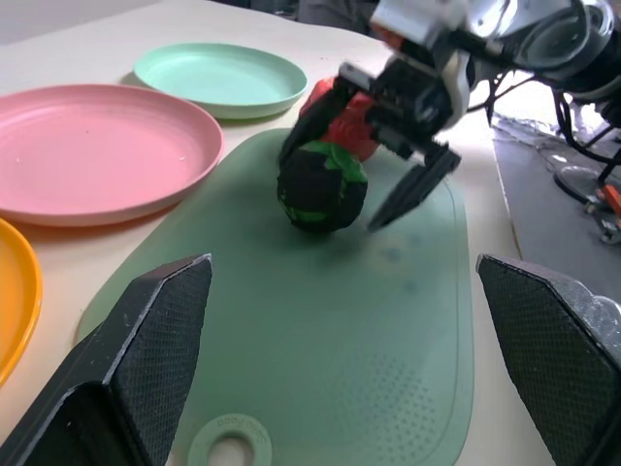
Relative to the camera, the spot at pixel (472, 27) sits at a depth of 22.7 centimeters.
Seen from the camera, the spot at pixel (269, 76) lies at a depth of 48.5 centimeters.
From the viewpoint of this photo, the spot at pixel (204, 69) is 47.0 centimeters away.
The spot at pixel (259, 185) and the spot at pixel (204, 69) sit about 25.1 centimeters from each other.
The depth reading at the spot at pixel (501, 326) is 8.9 centimeters.
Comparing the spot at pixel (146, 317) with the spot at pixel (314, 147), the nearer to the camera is the spot at pixel (146, 317).
